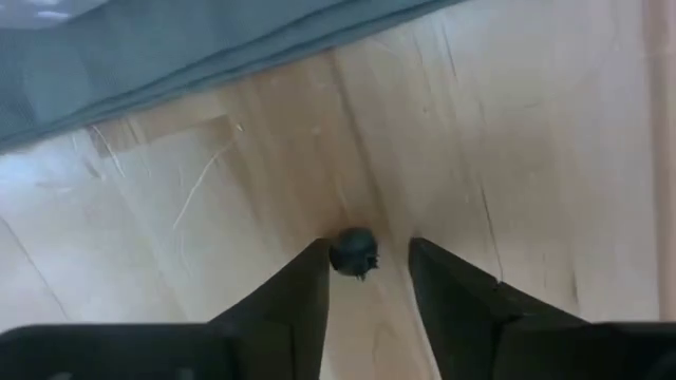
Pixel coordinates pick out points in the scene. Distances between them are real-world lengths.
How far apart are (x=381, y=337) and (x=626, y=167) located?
3.47 inches

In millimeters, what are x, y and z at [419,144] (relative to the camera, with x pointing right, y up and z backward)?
(22, 13, -94)

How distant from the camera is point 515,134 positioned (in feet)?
0.301

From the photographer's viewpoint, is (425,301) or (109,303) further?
(109,303)

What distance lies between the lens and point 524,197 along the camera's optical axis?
9.7cm

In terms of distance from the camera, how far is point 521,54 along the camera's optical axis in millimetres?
85

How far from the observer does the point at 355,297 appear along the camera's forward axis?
111 millimetres

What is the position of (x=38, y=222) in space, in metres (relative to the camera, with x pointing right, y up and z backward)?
(-0.096, -0.010, -0.108)

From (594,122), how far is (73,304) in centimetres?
17.2

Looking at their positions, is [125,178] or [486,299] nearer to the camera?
[486,299]

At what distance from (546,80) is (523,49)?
0.41 inches

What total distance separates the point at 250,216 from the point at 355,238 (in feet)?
0.105

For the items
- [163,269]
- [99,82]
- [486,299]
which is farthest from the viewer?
[163,269]

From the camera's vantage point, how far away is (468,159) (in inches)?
3.72

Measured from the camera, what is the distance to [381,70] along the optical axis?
0.088 m

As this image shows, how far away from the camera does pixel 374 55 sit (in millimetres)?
87

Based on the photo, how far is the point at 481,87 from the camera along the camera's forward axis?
0.289 feet

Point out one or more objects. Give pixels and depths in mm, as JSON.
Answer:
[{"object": "grey mat", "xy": [158, 63], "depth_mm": 86}]
